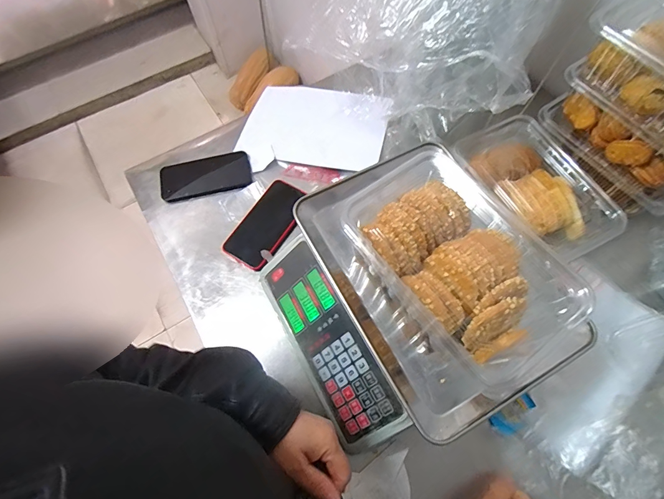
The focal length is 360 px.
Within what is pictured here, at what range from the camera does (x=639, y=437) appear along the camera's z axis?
0.459 m

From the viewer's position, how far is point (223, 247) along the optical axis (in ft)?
1.951

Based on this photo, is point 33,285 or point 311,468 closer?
point 311,468

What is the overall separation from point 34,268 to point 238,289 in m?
1.661

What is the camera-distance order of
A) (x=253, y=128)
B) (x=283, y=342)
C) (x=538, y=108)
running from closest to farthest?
(x=283, y=342) < (x=538, y=108) < (x=253, y=128)

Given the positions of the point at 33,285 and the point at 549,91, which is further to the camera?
the point at 33,285

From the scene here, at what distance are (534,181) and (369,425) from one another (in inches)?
17.51

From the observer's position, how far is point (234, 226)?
60.8 centimetres

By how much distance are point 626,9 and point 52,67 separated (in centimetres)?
240.3

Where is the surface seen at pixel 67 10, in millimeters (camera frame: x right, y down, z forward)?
(-1486, -1339, 2031)

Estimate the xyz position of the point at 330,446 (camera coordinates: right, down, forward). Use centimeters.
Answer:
(-0.1, 18.2, 33.4)

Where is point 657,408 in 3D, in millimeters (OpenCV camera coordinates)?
(422, 205, 469)

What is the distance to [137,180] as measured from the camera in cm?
65.8

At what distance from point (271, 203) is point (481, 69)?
369mm

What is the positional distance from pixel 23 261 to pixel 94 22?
53.85 inches

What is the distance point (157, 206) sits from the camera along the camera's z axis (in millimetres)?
635

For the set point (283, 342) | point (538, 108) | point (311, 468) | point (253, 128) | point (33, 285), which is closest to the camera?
point (311, 468)

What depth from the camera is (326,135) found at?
712mm

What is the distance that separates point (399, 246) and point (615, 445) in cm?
38.5

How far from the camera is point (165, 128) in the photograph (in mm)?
1796

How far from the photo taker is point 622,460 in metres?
0.449

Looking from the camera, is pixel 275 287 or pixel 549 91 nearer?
pixel 275 287

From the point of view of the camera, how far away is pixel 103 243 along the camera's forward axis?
1.735 metres
